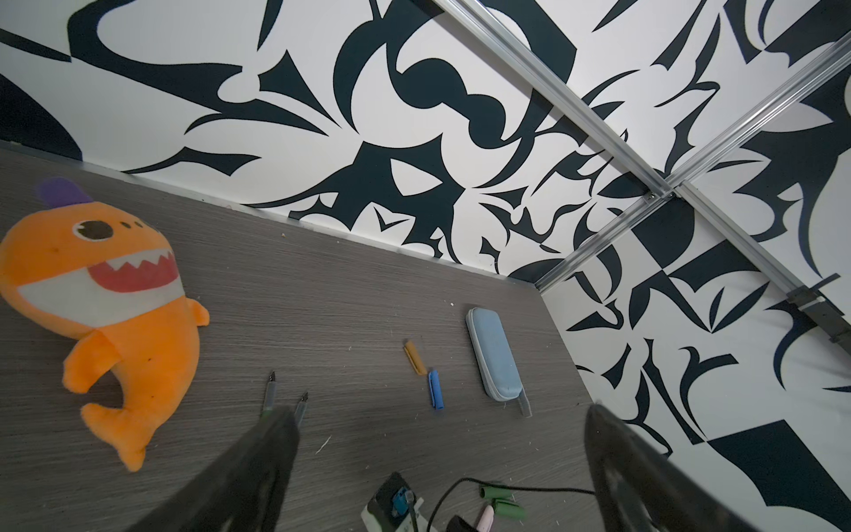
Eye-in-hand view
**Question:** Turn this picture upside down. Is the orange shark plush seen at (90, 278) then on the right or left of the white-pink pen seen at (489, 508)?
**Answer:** right

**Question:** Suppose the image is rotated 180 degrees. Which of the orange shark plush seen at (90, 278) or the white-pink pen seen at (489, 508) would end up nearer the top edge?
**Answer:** the white-pink pen

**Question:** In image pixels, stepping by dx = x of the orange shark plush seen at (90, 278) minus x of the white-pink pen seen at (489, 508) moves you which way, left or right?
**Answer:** left

